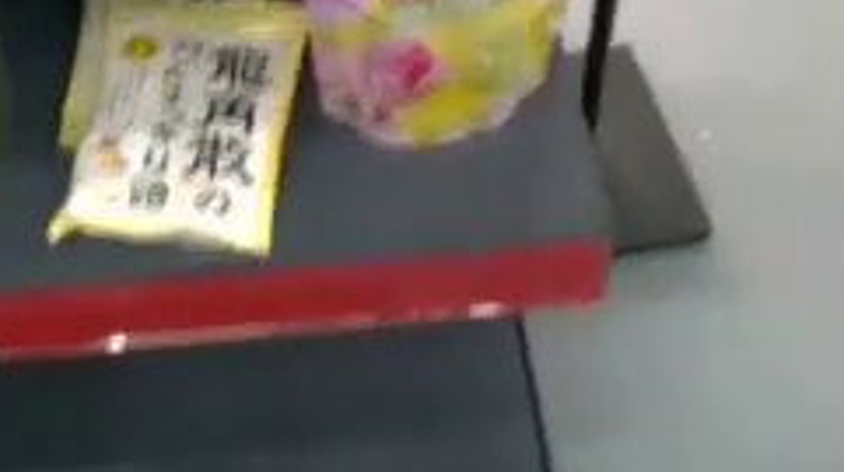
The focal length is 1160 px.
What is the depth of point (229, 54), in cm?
76.1
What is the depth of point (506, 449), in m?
1.041
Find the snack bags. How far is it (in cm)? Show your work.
Pixel: (183, 131)
Endpoints: (100, 109), (283, 142)
Size in the image = sqrt((283 - 100)^2 + (142 - 109)^2) = 186 px
Physical size: about 11.7 cm
Distance from the camera = focal length * physical size / size in the image = 1160 * 11.7 / 186 = 73.0 cm
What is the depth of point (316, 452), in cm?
103.9
